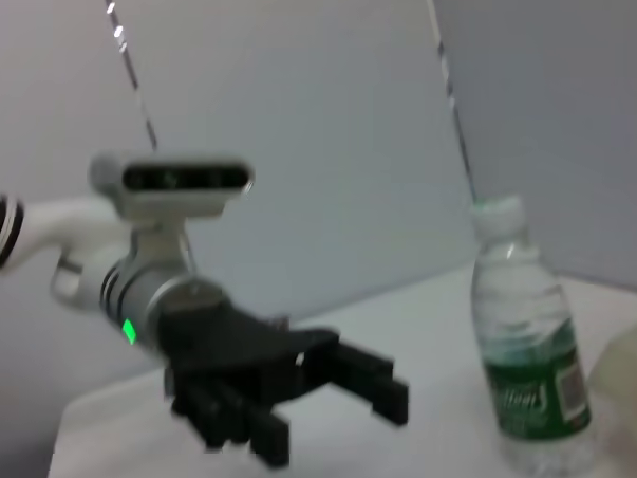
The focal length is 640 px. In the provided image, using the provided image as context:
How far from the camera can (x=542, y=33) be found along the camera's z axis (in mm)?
684

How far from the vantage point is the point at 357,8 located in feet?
2.757

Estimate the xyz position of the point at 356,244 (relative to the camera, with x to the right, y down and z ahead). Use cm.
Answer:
(5.3, 0.8, 88.0)

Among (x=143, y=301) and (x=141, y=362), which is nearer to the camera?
(x=143, y=301)

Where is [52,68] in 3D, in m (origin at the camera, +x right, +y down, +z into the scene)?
(-0.306, -0.197, 0.748)

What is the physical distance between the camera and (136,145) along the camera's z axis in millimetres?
785

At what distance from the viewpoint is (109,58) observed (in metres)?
0.765

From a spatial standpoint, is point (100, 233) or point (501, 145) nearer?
point (100, 233)

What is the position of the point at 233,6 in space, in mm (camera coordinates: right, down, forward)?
(-104, -287, 798)

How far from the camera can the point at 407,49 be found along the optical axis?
0.865m

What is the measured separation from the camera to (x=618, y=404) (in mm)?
384

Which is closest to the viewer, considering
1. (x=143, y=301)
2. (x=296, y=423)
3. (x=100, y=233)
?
(x=143, y=301)

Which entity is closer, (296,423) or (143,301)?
(143,301)

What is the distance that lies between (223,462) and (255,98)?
461 mm

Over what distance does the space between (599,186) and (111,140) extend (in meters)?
0.557

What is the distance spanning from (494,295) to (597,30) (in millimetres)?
360

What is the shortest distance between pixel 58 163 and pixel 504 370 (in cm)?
58.3

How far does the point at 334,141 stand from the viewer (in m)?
0.852

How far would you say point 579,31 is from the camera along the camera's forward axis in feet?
2.077

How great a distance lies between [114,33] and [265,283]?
1.175ft

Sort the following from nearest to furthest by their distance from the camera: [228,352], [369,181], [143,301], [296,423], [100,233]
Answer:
[228,352]
[143,301]
[100,233]
[296,423]
[369,181]

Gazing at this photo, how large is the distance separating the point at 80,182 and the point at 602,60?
1.924 ft

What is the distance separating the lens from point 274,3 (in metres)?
0.810
